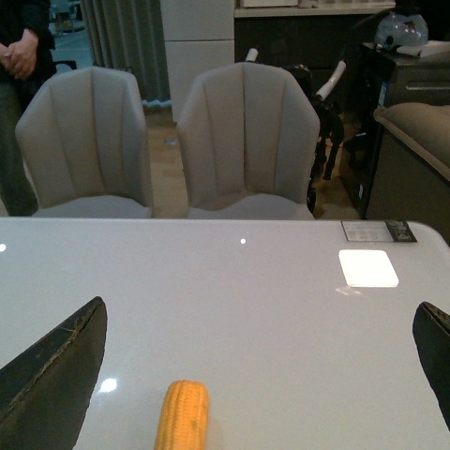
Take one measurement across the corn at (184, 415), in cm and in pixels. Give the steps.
Real size ≈ 4.7 cm
Edges: (161, 413), (207, 418)
Apparent size = sqrt((207 - 161)^2 + (418 - 413)^2) = 46 px
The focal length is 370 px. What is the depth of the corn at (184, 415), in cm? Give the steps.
Distance from the camera = focal length * real size / apparent size = 370 * 4.7 / 46 = 37.8 cm
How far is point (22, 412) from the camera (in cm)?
6.6
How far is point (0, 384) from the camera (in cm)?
6.8
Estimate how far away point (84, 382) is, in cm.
8.7
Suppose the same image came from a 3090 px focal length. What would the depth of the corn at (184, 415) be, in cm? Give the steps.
Distance from the camera = focal length * real size / apparent size = 3090 * 4.7 / 46 = 315.7 cm
